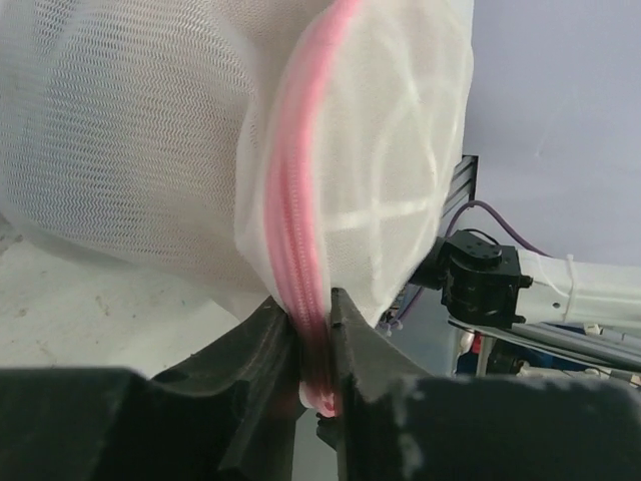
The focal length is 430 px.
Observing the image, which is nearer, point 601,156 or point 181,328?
point 181,328

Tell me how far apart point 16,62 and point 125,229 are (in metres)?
0.060

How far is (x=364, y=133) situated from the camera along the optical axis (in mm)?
139

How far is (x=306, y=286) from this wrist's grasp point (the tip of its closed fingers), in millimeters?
33

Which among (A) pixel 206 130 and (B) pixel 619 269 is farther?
(B) pixel 619 269

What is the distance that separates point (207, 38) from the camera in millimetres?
122

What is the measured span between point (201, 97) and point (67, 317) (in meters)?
0.151

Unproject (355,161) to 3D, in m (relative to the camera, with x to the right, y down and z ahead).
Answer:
(0.011, -0.025, 0.138)

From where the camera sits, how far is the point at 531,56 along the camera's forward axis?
2.046ft

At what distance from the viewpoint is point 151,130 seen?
0.422ft

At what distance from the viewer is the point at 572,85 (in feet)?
2.001

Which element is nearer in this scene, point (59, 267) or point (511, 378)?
point (511, 378)

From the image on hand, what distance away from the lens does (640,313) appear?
39.9cm

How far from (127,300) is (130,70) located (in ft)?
0.506

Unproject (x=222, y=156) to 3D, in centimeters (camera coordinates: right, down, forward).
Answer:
(-2.9, -2.5, 13.1)

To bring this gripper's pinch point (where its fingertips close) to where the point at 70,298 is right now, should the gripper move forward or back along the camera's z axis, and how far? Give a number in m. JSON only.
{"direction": "forward", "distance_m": 0.066}

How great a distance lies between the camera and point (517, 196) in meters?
0.721

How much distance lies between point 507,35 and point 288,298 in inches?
26.10

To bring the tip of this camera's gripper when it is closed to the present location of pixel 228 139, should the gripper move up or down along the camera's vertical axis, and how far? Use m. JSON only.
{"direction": "up", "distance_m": 0.049}

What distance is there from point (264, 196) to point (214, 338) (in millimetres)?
220

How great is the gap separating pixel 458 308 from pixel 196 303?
0.280 meters

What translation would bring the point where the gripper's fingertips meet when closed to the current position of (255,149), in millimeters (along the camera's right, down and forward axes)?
(-16, -44, -28)

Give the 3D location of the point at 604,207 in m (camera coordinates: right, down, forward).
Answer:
(0.433, -0.050, 0.648)

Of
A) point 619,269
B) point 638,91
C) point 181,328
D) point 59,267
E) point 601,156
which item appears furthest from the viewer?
point 601,156

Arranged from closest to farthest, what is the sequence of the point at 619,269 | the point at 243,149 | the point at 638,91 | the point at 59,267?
the point at 243,149 → the point at 59,267 → the point at 619,269 → the point at 638,91

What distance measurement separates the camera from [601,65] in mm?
580

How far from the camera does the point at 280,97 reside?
0.385 ft
